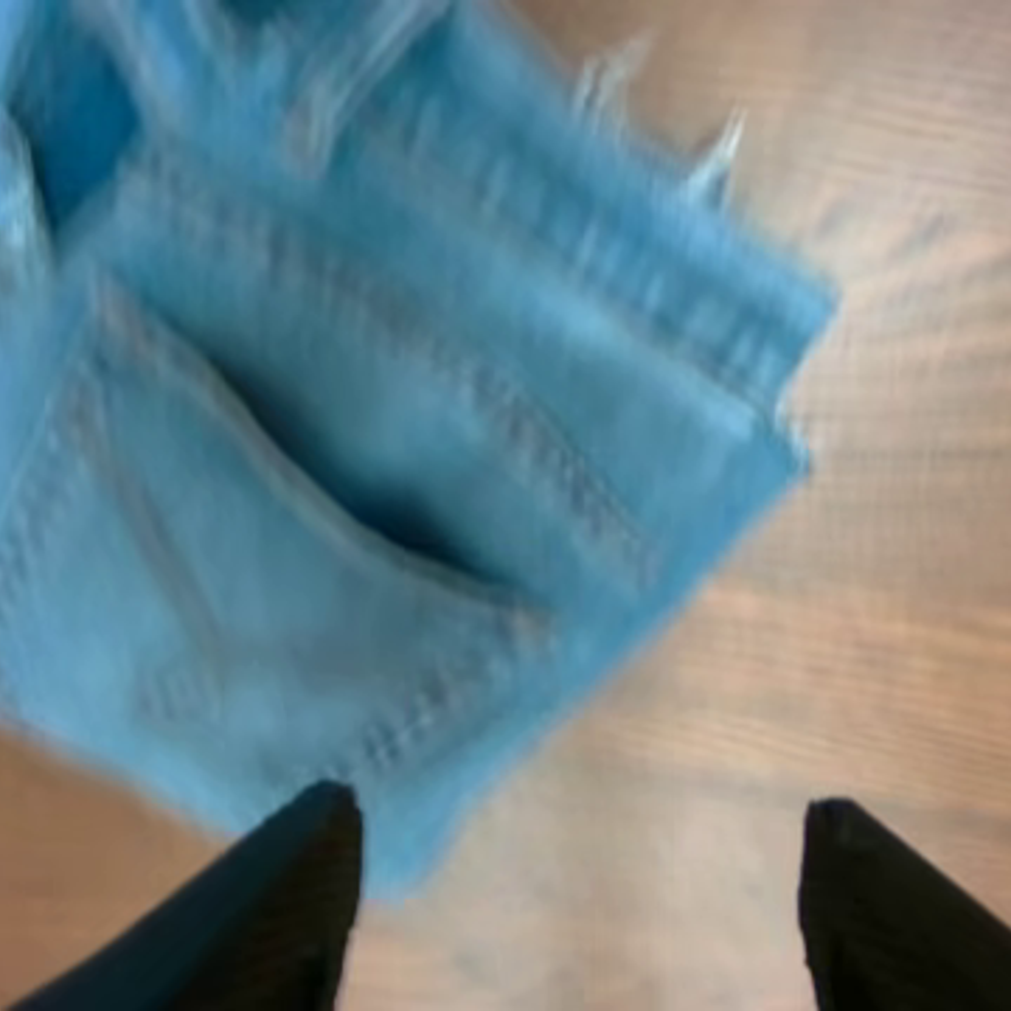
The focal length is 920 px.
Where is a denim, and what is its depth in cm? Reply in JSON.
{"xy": [268, 439], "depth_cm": 24.1}
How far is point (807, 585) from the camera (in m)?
0.299
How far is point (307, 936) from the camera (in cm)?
7.9
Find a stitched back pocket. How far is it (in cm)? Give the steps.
Pixel: (237, 650)
Endpoints: (23, 469), (398, 760)
Apparent span = sqrt((398 - 23)^2 + (760 - 469)^2) = 475 px
True span: about 13.2 cm
Distance = focal length * true span / apparent span = 920 * 13.2 / 475 = 25.6 cm
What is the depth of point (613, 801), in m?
0.320
